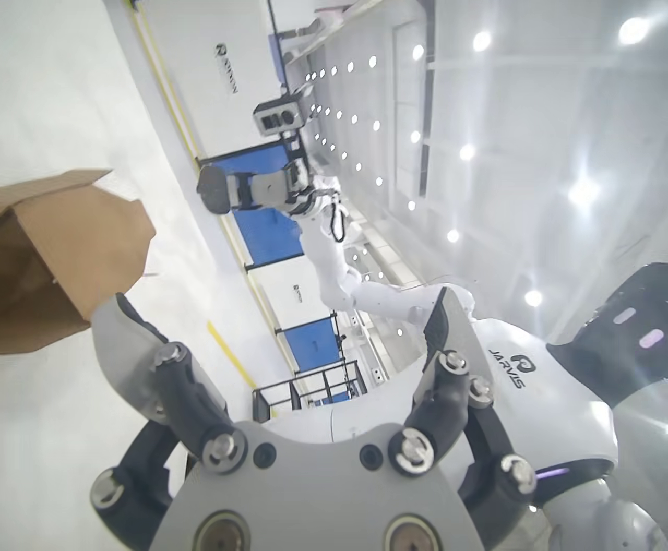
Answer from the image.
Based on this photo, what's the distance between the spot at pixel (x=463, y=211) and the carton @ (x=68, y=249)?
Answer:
In the real scene, the spot at pixel (x=463, y=211) and the carton @ (x=68, y=249) are separated by 5.70 m, point to point.
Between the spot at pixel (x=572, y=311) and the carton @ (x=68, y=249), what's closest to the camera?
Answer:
Weighing the spot at pixel (x=572, y=311) against the carton @ (x=68, y=249) for camera distance, the nearer is the carton @ (x=68, y=249).
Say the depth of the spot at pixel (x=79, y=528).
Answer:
The spot at pixel (x=79, y=528) is at a depth of 0.16 m.
